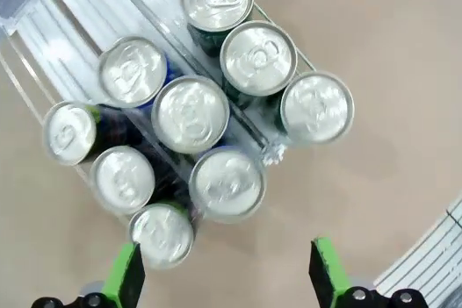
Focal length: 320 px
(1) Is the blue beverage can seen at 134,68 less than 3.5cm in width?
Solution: no
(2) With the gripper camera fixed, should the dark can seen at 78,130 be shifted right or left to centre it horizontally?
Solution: right
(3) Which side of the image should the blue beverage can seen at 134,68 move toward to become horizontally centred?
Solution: right
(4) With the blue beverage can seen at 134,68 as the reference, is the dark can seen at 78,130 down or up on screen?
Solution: down
